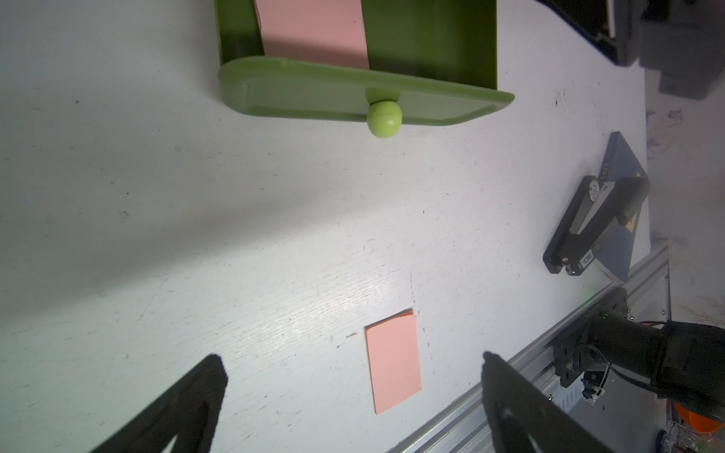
- more distant: the surface at 589,206 or the surface at 198,154: The surface at 589,206
- distance camera to the surface at 550,278: 0.34 m
- depth reading for the surface at 347,335: 0.21 m
- range to the surface at 144,238: 0.15 m
- the surface at 80,380 depth from viewpoint: 0.14 m
